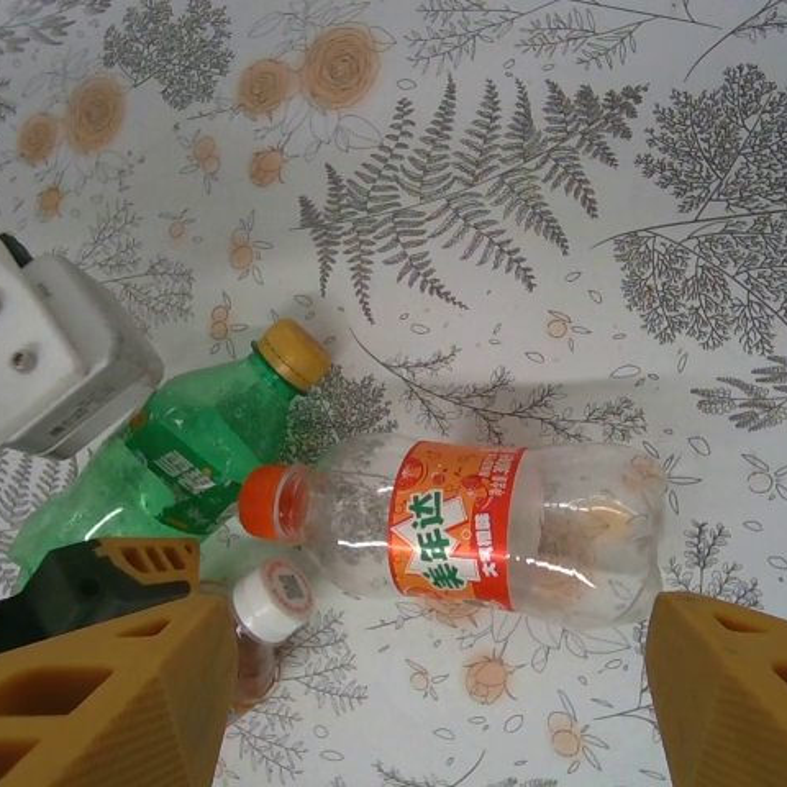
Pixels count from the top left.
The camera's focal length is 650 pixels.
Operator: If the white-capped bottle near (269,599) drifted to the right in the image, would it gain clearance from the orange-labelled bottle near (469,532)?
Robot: No
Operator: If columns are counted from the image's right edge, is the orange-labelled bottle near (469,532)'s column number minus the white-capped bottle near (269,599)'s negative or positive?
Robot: Negative
